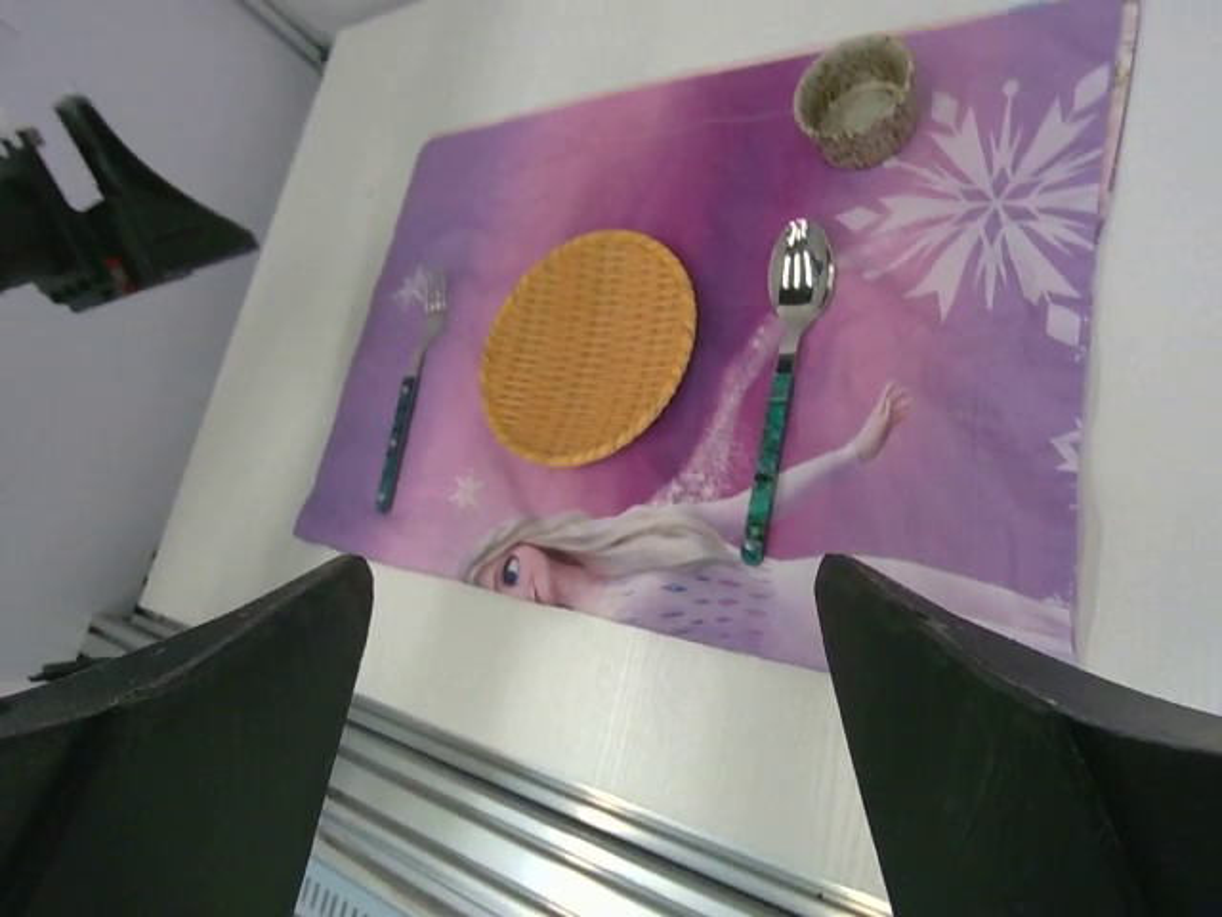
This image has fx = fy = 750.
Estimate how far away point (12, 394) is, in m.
0.718
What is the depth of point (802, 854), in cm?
38.0
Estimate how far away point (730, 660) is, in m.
0.429
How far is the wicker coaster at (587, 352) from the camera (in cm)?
53.1
